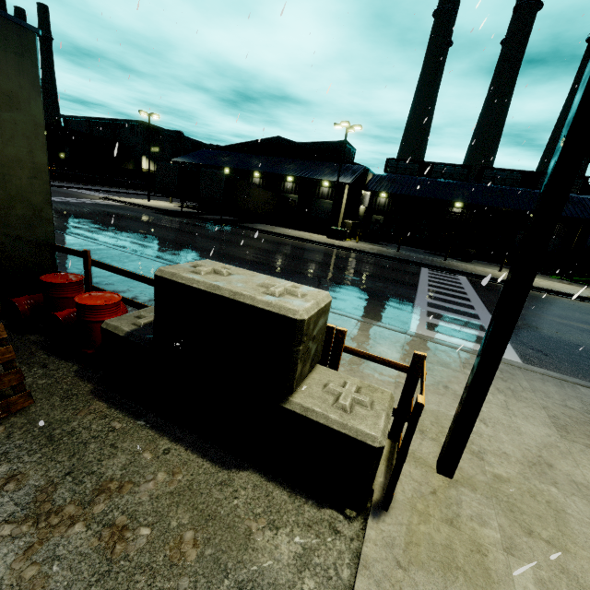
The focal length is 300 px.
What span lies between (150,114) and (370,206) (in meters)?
29.1

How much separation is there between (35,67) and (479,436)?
31.1ft

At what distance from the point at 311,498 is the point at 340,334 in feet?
6.16

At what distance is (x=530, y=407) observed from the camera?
206 inches

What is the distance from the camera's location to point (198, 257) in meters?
13.5

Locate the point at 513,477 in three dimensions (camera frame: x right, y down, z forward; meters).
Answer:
(2.73, 2.27, 3.68)

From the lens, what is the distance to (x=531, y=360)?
7.97 metres

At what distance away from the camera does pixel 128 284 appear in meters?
8.04

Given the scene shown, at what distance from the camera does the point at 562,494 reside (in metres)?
3.53

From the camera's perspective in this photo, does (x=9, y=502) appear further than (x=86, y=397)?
No

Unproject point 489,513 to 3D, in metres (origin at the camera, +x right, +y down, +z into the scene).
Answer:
(2.08, 2.33, 3.14)

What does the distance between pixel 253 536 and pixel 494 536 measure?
7.80 ft

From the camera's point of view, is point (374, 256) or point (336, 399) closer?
point (336, 399)

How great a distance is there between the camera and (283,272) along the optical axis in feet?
43.6

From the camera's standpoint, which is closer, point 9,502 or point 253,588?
point 253,588

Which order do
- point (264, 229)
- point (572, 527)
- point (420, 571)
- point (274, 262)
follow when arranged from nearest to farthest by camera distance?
1. point (420, 571)
2. point (572, 527)
3. point (274, 262)
4. point (264, 229)

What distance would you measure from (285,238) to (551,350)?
765 inches

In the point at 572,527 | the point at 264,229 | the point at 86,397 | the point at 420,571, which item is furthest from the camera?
the point at 264,229

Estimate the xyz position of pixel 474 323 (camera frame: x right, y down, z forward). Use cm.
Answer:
(634, 99, 1043)

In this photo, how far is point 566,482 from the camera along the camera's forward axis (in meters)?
3.72

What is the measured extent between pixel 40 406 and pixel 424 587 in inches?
183

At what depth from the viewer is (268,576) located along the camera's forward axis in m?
2.45

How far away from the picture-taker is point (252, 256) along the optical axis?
15555 millimetres
